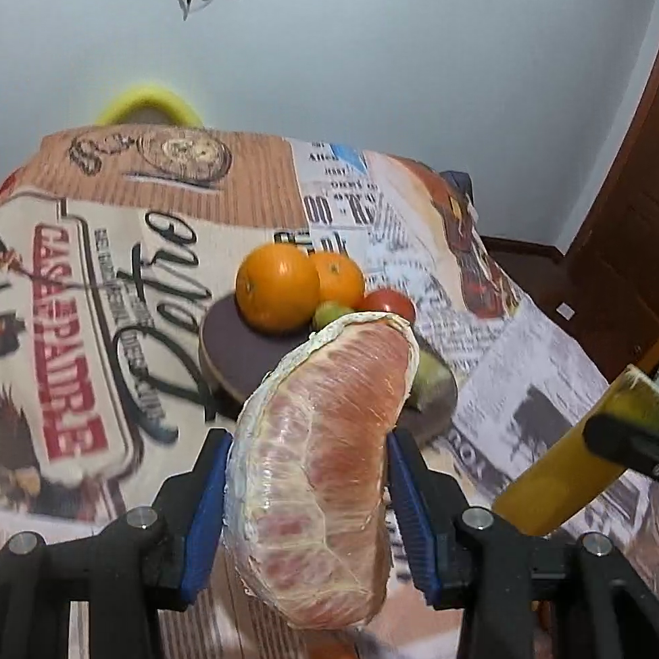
Prompt: Does a 0.9 in opening suffice to grasp the large peeled pomelo segment across its width? Answer yes or no.
Response: no

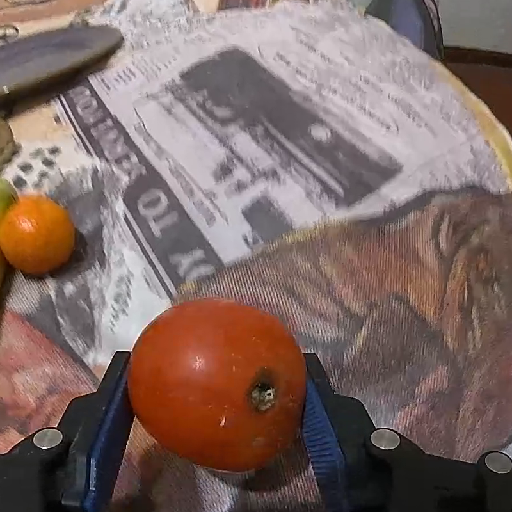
Prompt: Does a 1 in opening suffice to grasp the tomato at (215, 370) across its width? Answer yes or no.
Response: no

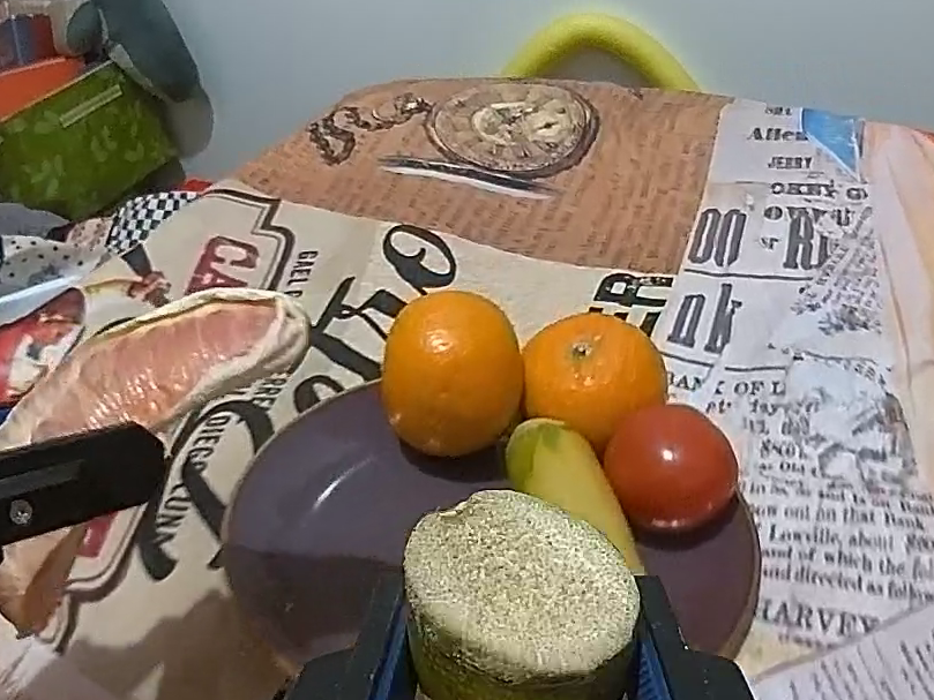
Prompt: Does a 0.88 in opening suffice to grasp the small orange at (453, 346) across its width? Answer yes or no.
Response: no

